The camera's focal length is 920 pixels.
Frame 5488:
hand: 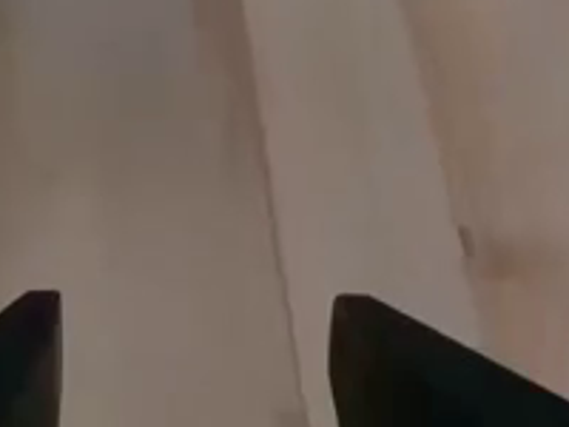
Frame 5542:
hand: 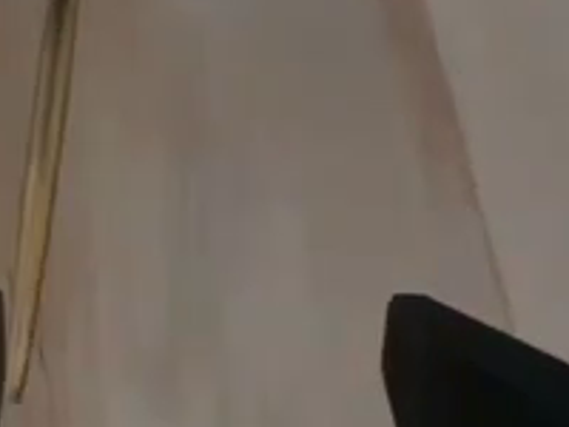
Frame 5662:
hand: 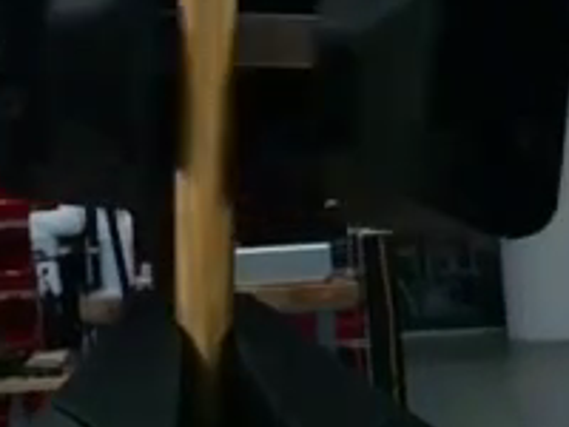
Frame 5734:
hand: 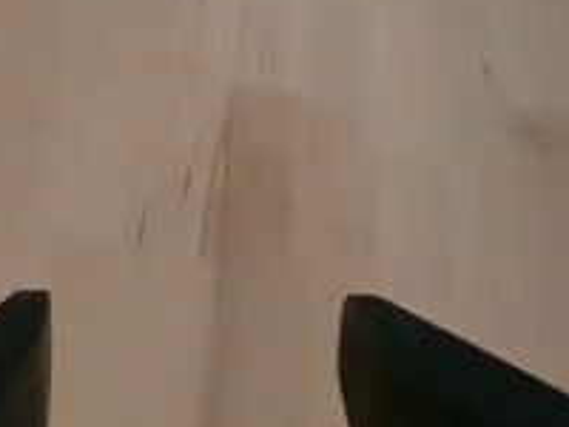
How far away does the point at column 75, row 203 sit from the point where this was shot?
25.0 centimeters

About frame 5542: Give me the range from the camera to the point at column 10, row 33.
22.4 centimeters

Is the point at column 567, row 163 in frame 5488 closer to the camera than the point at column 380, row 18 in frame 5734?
yes

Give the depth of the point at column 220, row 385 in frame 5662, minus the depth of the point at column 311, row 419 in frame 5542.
-10.7 centimeters

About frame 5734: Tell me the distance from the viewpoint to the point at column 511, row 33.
35.6 centimeters

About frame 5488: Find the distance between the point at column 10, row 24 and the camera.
22.8 centimeters

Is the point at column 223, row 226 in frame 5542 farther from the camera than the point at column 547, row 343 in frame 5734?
no

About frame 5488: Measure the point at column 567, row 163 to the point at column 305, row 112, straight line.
7.2 centimeters

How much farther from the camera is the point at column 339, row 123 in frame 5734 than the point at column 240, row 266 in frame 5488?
8.0 centimeters

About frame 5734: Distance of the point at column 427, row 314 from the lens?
25.5 centimeters

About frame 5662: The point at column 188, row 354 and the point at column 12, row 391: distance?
270.1 centimeters

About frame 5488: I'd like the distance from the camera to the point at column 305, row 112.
24.3 centimeters

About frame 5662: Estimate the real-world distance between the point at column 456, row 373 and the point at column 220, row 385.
546.1 centimeters

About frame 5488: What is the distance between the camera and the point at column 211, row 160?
22.8 centimeters

